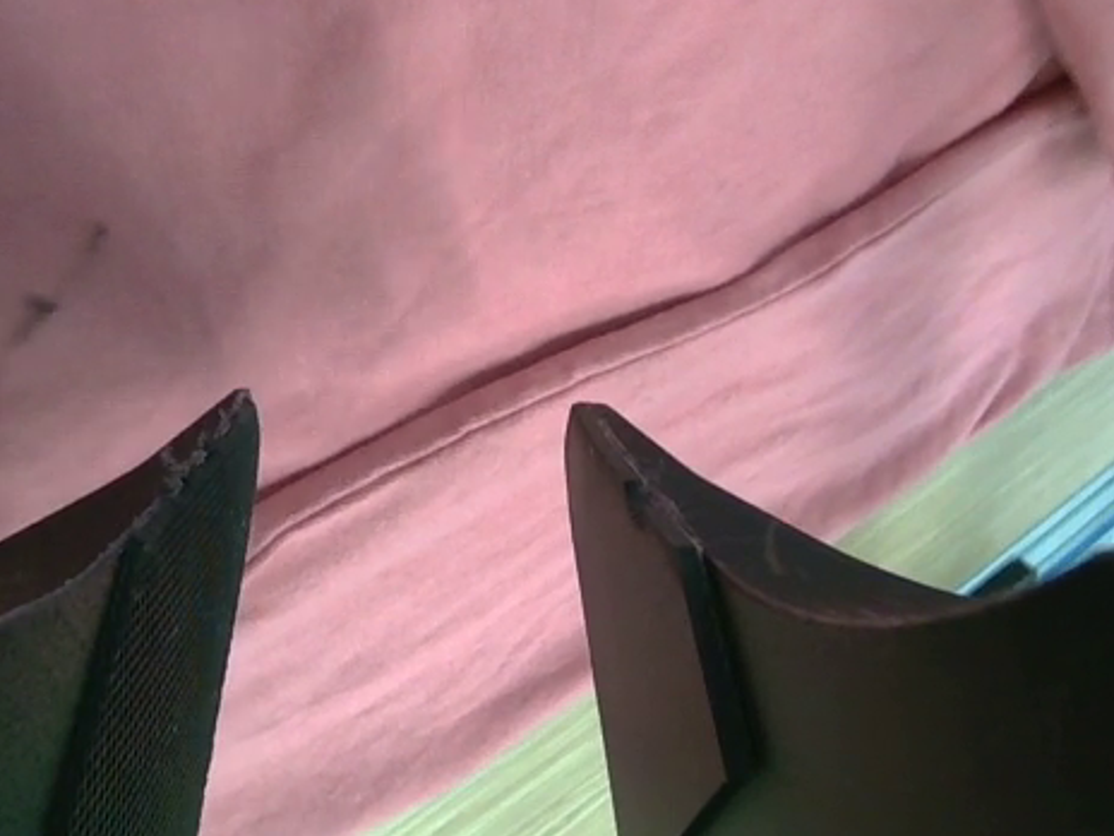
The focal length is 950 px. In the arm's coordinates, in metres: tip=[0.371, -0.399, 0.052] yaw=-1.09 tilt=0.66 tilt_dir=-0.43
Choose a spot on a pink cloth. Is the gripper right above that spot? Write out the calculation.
Pink cloth: pixel (433, 82)
Spot straight below the gripper: (339, 338)
Gap right in the picture ≈ 0.018 m
Gap up in the picture ≈ 0.045 m
Picture right, in the arm's axes = (cos(yaw), sin(yaw)) = (cos(-1.09), sin(-1.09)) = (0.462, -0.887)
Picture up, in the arm's axes = (-sin(yaw), cos(yaw)) = (0.887, 0.462)
Move = gap right · picture right + gap up · picture up = 0.018 · (0.462, -0.887) + 0.045 · (0.887, 0.462) = (0.048, 0.005) m
Goal = tip + move = (0.371, -0.399) + (0.048, 0.005) = (0.419, -0.394) m
Distance to move = √(0.048² + 0.005²) = 0.048 m
Lined up (within 0.02 m)? 0.048 ≥ 0.02, so no
